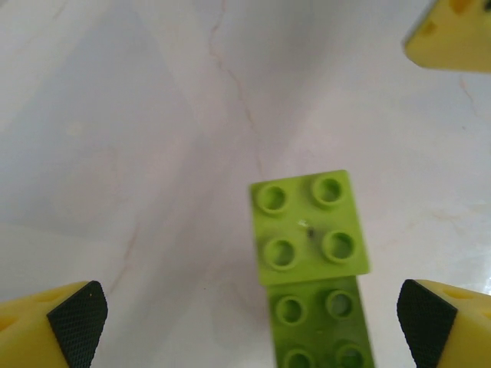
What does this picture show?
It shows green toy bricks on a pale surface, seen from above by a camera on a gripper.

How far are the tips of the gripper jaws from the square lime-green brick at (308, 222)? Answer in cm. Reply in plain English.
2.9 centimetres from the fingertips.

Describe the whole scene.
A lime-green square toy brick with four studs sits at the end of a darker green brick that runs off the bottom of the photo. They are on a pale, whitish surface with faint brownish veins. Yellow parts with dark pads show at the lower left and lower right, and another yellow piece is in the upper right corner.

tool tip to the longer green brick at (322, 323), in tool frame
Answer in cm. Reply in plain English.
2.3 centimetres to the right, 1.0 centimetres down and 0.2 centimetres back, relative to the hand.

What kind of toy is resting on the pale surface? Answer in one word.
Bricks

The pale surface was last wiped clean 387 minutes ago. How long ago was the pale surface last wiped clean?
It was last wiped clean 387 minutes ago.

